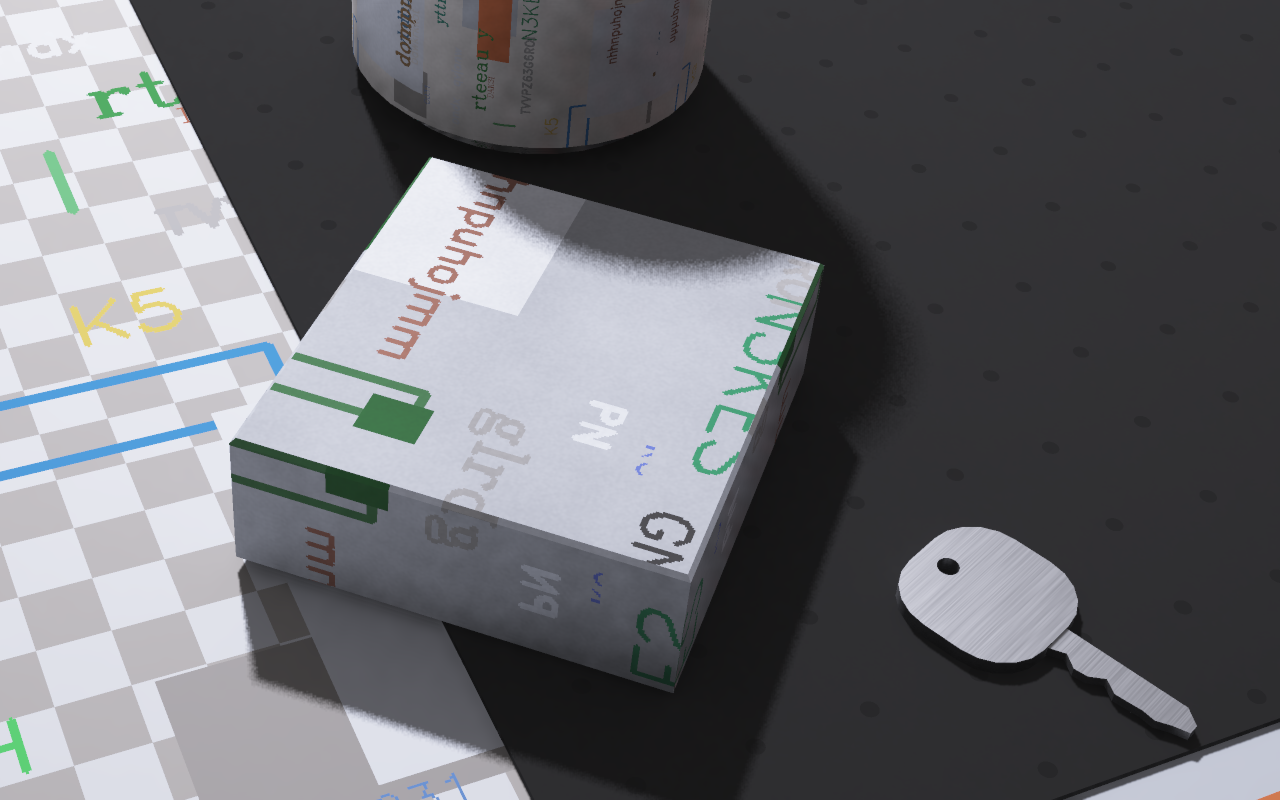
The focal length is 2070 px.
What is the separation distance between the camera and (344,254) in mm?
409

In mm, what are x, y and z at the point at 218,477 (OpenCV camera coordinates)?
(-74, 14, 363)

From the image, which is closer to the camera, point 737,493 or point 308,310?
point 737,493

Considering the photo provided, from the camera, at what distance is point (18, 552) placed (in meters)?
0.346

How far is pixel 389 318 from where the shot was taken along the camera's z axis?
353mm

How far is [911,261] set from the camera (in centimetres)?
42.4

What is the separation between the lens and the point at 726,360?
1.160ft

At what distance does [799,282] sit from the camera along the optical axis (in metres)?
0.371

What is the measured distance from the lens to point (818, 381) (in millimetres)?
394

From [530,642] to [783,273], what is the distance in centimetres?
8.4

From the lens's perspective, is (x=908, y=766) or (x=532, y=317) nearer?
(x=908, y=766)

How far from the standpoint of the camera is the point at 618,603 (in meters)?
0.325

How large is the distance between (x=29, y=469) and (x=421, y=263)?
0.077 meters

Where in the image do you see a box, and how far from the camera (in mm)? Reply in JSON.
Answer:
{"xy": [530, 420], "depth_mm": 338}

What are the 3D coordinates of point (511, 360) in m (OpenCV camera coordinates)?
(-0.022, -0.007, 0.348)

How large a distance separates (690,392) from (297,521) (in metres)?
0.068

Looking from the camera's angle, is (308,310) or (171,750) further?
(308,310)

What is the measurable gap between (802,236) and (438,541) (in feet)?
0.428
